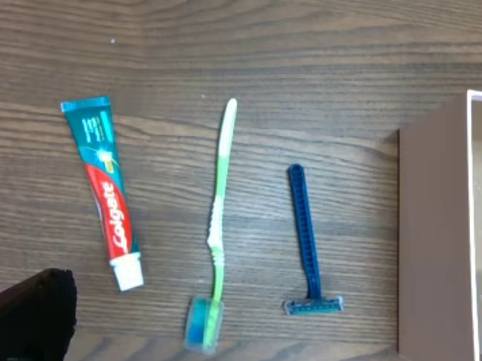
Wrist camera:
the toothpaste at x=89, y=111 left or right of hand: left
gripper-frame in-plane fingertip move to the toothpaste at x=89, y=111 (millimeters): left by 144; down by 52
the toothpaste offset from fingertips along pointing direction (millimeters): 232
